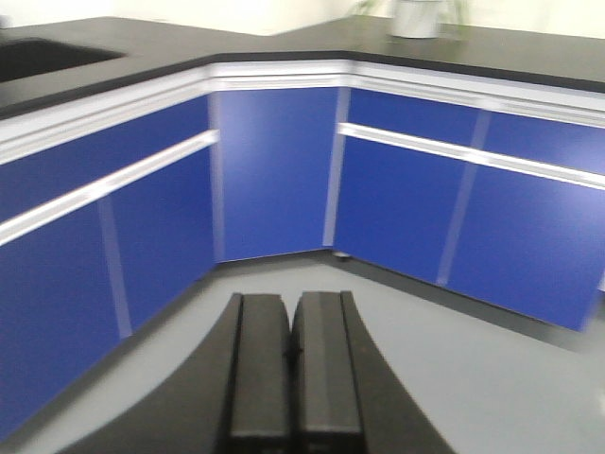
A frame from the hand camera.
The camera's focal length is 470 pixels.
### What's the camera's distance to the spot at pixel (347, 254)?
1.59 meters

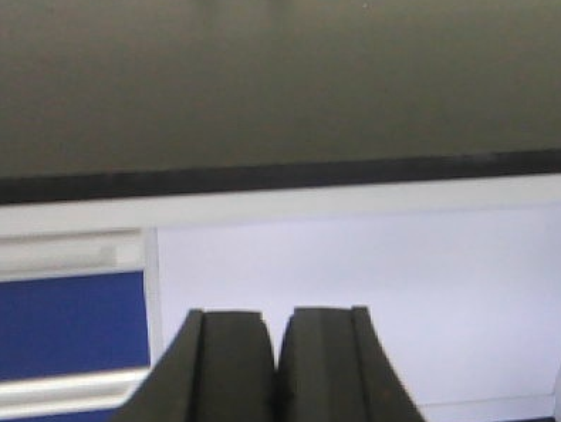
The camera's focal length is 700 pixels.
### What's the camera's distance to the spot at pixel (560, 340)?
1.22 meters

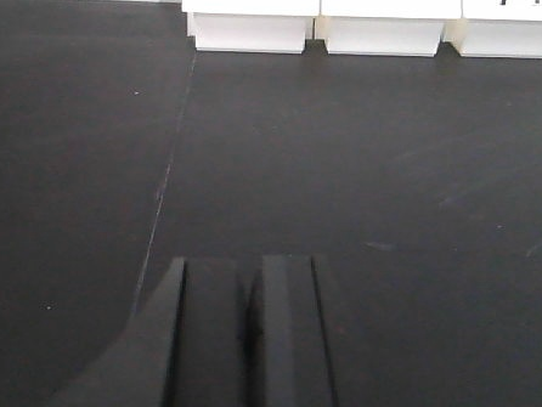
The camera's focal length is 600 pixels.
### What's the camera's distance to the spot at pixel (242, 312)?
0.10 meters

